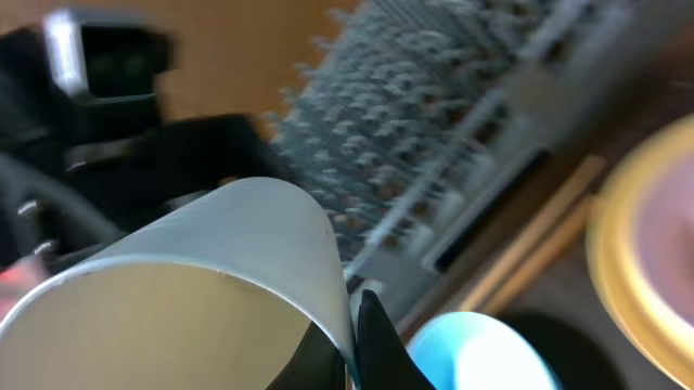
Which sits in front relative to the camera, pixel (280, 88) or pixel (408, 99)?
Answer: pixel (408, 99)
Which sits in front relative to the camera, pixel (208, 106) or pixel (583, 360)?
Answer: pixel (583, 360)
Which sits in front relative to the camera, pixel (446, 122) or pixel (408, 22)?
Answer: pixel (446, 122)
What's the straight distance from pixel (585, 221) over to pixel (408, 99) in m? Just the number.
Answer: 0.268
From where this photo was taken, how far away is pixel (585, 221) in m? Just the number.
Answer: 0.266
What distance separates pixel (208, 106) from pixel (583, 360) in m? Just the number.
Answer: 0.774
